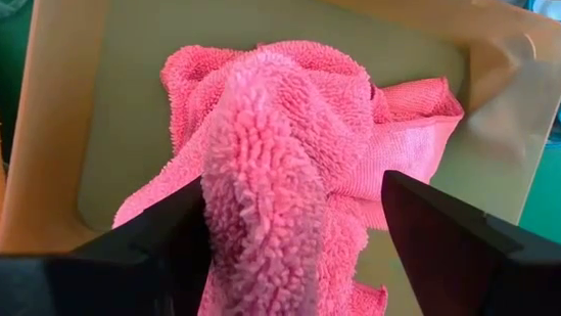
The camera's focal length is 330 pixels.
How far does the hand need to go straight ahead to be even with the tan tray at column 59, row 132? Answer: About 49 mm
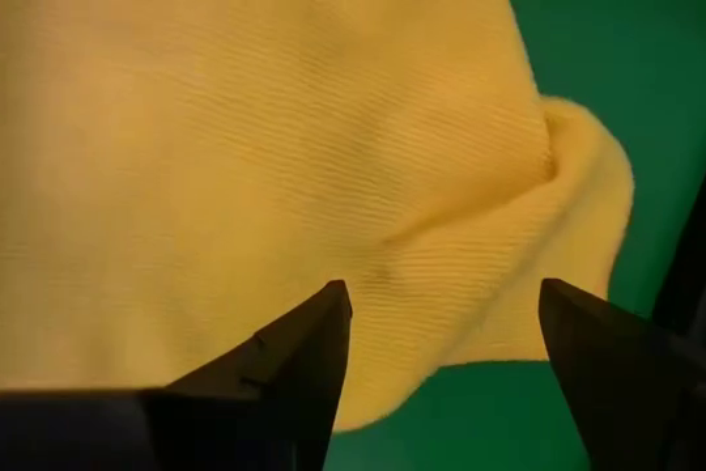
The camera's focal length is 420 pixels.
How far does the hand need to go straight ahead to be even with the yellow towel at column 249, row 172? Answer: About 27 mm
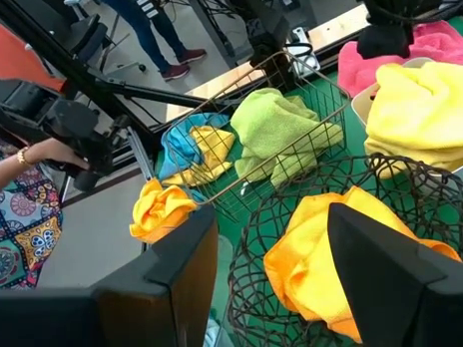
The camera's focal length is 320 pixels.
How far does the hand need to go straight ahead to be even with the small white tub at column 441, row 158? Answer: About 289 mm
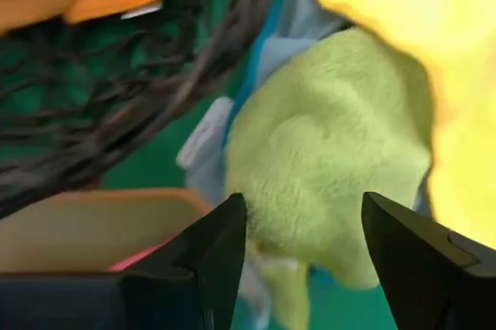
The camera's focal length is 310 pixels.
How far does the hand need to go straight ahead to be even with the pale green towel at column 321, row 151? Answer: About 27 mm
